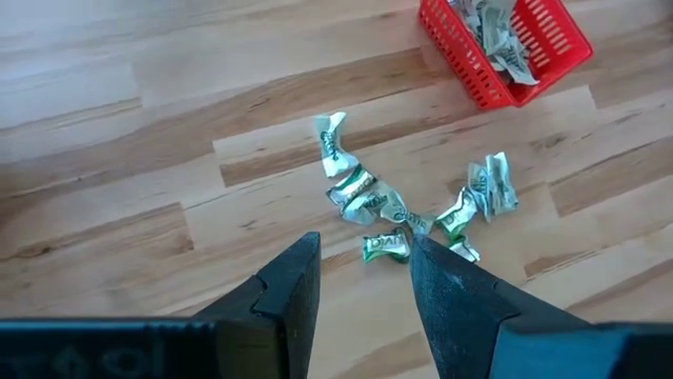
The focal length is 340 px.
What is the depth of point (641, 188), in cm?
39.8
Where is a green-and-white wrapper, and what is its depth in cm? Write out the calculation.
Location: (340, 161)
Opposite edges: (328, 115), (342, 171)
Size in pixels = √((342 - 328)² + (171 - 115)²) = 58 px
Physical size ≈ 5.7 cm
Depth = focal length · physical size / size in pixels = 340 · 5.7 / 58 = 33.4 cm
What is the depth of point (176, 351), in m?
0.035
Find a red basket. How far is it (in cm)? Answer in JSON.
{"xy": [552, 38], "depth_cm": 35.2}
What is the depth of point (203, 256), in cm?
29.2
